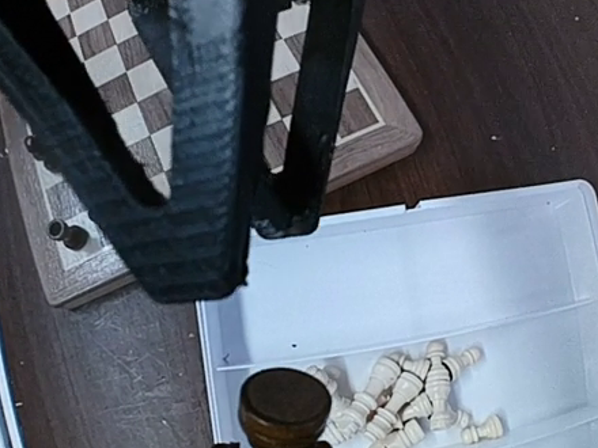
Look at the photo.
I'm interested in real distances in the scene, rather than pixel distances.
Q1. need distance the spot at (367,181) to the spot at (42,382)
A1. 28.2 cm or so.

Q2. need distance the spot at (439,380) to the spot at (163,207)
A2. 25.6 cm or so.

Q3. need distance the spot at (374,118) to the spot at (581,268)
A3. 18.5 cm or so.

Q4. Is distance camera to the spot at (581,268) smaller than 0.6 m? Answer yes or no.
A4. Yes.

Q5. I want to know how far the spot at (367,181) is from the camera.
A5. The depth is 32.5 cm.

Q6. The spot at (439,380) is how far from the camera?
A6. Looks like 27.1 cm.

